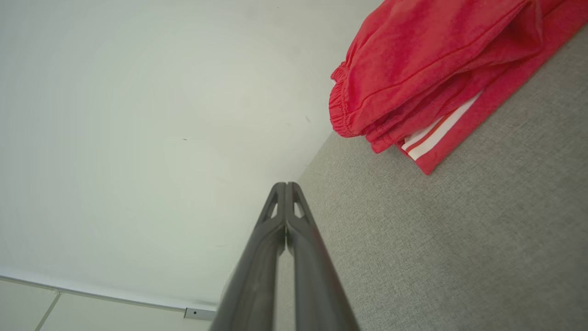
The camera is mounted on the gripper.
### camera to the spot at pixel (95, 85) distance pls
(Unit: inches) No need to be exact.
That's 18 in.

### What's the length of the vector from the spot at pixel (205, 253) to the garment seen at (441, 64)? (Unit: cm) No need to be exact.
About 88 cm, straight-line.

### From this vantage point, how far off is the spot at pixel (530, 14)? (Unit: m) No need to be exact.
0.12 m or so.

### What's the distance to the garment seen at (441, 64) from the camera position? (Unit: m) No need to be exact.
It's 0.14 m away.

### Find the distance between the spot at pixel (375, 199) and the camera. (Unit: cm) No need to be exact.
Estimated at 22 cm.

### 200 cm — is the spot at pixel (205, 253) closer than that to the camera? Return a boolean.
true

